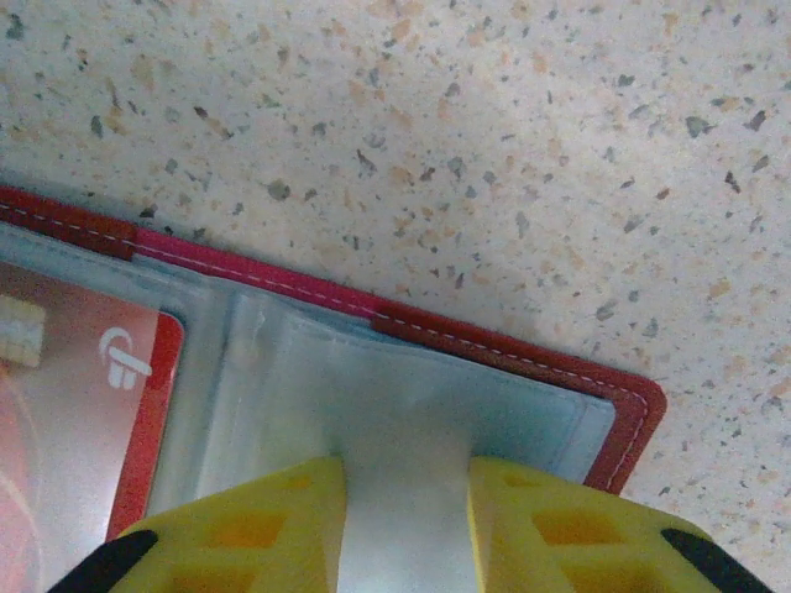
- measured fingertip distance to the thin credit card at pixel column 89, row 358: 60 mm.
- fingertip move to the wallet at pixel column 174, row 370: 39 mm left; 25 mm up; 0 mm forward.
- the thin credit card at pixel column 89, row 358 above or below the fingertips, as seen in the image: Above.
